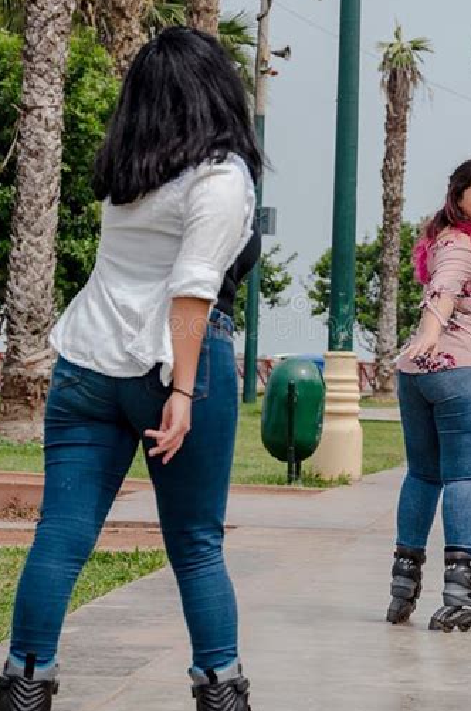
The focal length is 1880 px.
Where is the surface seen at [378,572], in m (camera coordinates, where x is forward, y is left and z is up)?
(8.71, -0.66, -1.00)

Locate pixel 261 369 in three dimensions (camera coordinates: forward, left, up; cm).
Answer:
(4692, -66, -35)

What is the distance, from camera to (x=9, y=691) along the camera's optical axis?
447cm

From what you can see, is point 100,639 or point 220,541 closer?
point 220,541

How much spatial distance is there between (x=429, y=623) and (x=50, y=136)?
1235cm

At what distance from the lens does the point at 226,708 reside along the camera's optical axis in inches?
178

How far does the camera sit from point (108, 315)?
449 centimetres

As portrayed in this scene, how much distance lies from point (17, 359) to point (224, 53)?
48.4 feet

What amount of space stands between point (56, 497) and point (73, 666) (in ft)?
5.54

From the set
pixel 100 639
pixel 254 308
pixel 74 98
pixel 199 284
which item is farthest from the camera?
pixel 254 308

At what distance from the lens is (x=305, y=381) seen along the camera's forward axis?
13324 mm

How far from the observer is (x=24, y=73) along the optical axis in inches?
744

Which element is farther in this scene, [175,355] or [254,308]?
[254,308]

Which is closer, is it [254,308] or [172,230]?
[172,230]

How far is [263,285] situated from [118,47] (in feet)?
129

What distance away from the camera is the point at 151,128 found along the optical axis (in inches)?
177

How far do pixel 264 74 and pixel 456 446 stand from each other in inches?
1174

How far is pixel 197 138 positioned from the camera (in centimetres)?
444

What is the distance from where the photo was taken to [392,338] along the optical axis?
4407cm

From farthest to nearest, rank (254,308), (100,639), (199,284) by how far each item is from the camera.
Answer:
(254,308), (100,639), (199,284)

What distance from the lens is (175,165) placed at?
4.41 meters

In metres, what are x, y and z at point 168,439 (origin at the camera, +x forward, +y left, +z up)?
(4.29, 0.15, -0.19)

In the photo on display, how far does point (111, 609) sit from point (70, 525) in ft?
9.38
